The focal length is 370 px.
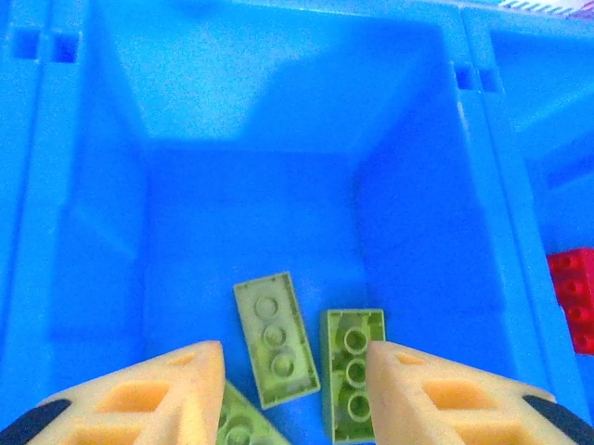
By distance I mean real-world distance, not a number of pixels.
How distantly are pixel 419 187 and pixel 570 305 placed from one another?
150mm

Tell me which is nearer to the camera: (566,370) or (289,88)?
(566,370)

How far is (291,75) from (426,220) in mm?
90

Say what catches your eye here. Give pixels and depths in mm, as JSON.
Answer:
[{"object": "red brick", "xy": [575, 297], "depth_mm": 225}]

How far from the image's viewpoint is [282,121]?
20.5 centimetres

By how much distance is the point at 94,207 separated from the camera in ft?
0.41

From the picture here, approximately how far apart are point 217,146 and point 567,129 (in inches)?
8.70

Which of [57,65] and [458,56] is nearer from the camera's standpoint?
[57,65]

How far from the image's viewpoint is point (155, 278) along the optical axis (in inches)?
8.00

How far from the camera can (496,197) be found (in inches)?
5.04

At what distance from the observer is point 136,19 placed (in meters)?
0.13

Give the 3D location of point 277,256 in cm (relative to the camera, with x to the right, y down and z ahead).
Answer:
(-0.9, 2.0, 21.9)

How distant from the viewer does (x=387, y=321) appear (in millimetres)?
196

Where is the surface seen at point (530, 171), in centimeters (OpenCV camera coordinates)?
(17.2, -3.7, 25.9)

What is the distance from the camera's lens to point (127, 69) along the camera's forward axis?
156 mm

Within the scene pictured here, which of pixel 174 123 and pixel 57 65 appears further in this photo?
pixel 174 123

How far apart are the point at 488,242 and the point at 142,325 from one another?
6.66 inches

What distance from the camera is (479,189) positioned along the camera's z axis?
12.9 centimetres
